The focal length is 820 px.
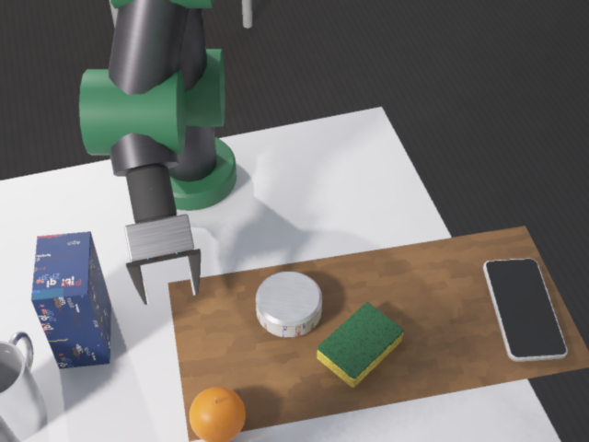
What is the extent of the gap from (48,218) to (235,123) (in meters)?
1.089

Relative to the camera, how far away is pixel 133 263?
3.155ft

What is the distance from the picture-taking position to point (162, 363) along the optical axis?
3.359ft

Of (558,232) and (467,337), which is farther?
(558,232)

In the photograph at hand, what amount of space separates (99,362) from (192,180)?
0.298 meters

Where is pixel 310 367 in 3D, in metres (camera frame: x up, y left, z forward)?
(-0.183, -0.020, 1.021)

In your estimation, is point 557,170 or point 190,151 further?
point 557,170

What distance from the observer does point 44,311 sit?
921 mm

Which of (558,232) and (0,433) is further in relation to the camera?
(558,232)

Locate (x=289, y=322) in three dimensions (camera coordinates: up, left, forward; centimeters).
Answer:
(-12.7, 0.6, 102.4)

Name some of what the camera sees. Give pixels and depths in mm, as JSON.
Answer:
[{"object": "can", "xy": [289, 304], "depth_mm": 1040}, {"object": "mug", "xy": [25, 392], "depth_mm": 907}]

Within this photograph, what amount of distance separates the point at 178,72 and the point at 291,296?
1.028 ft

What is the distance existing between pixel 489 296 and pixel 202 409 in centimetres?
41.7

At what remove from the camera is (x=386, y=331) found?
1025 millimetres

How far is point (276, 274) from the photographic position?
3.510ft

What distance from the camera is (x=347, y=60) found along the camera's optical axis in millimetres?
2393

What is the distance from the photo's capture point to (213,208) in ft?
3.902

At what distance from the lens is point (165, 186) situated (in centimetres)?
96.3
